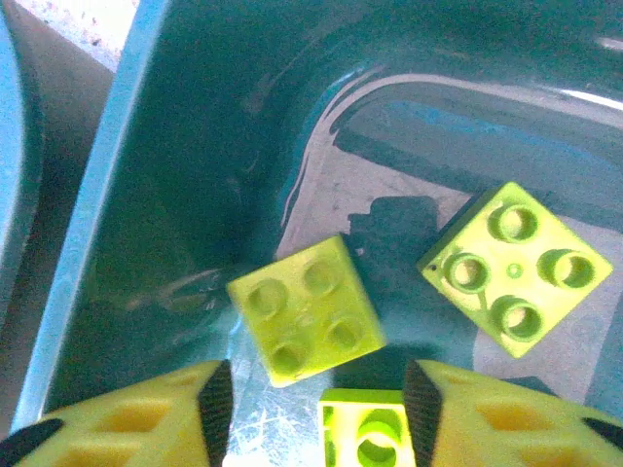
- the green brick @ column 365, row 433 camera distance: 10.4 centimetres
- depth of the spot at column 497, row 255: 9.4 centimetres
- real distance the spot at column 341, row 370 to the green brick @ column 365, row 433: 2.0 centimetres
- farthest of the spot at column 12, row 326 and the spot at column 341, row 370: the spot at column 341, row 370
